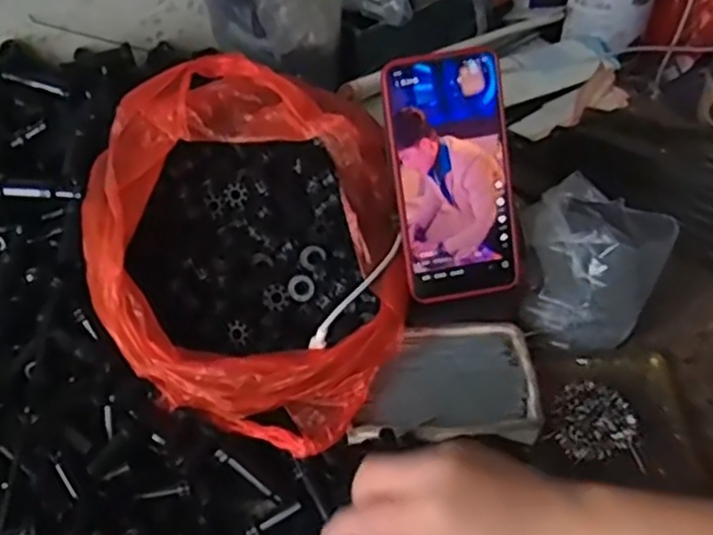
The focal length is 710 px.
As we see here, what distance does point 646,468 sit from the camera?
470 millimetres

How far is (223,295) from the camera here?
1.628ft

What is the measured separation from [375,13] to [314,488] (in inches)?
18.30

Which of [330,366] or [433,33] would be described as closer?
[330,366]

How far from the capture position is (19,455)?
43.9 centimetres

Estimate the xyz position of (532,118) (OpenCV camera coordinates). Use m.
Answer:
(0.176, -0.149, 0.725)

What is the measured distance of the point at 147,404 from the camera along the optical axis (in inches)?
18.23

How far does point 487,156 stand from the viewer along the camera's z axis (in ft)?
1.574

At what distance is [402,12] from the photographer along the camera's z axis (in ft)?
2.252

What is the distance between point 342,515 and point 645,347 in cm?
26.9

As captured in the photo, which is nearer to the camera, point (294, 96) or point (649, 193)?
point (294, 96)

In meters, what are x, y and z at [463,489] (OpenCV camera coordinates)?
(0.052, 0.109, 0.353)

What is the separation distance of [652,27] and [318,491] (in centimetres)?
64.8

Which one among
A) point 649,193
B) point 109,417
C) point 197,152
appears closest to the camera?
point 109,417

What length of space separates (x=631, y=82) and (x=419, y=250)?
16.43 inches

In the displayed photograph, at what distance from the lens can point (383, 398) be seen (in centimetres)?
49.0

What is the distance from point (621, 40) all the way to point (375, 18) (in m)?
0.290

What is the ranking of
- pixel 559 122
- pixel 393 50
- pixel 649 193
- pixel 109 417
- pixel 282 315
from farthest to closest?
pixel 393 50 > pixel 559 122 > pixel 649 193 > pixel 282 315 > pixel 109 417

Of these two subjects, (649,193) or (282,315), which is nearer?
(282,315)

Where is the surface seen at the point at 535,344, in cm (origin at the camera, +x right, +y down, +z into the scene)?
(13.4, 5.8, 54.2)

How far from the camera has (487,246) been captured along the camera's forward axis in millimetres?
495

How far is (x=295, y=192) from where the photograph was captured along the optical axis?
1.741 ft
